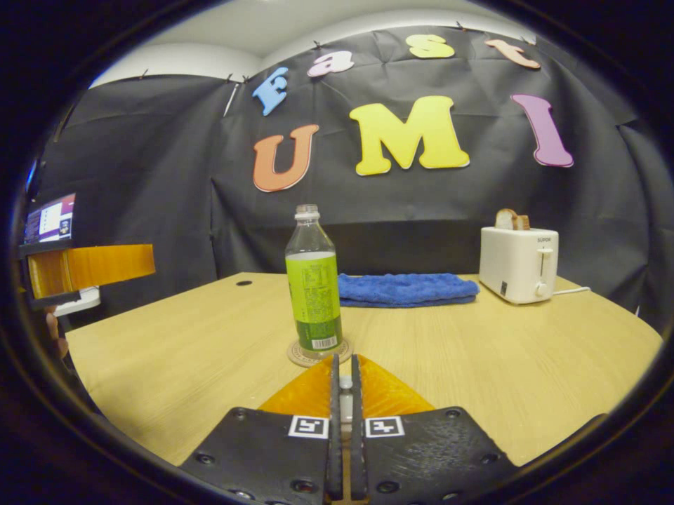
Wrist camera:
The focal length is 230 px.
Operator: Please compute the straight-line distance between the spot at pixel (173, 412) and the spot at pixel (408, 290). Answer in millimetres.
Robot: Looks like 471 mm.
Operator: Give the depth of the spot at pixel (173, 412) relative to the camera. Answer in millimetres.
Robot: Depth: 131 mm.
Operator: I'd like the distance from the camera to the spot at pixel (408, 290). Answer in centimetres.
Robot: 46 cm from the camera.
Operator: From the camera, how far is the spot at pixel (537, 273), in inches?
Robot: Maybe 12 in.
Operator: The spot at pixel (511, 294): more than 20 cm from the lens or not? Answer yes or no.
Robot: yes
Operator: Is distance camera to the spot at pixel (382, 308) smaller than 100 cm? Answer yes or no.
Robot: yes
